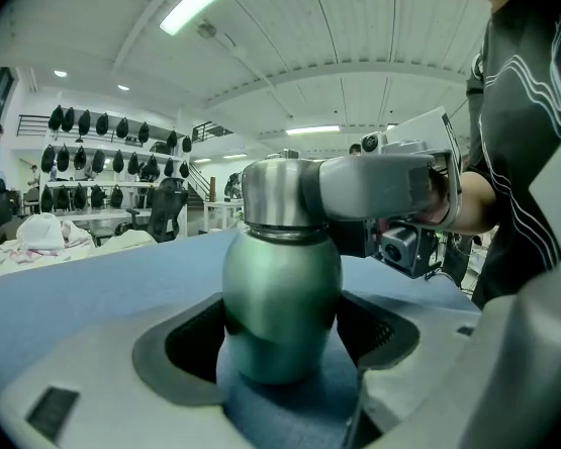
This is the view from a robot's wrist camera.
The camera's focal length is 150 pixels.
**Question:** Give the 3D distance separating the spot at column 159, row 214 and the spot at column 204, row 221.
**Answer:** 3.9 feet.

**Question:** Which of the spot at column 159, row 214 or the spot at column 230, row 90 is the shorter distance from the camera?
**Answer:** The spot at column 159, row 214.

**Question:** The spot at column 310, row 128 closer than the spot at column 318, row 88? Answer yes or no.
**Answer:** No.

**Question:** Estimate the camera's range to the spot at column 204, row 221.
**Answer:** 8.5 feet.

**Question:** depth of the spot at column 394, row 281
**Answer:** 0.7 feet.

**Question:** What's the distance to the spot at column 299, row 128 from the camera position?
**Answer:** 9.8 feet.

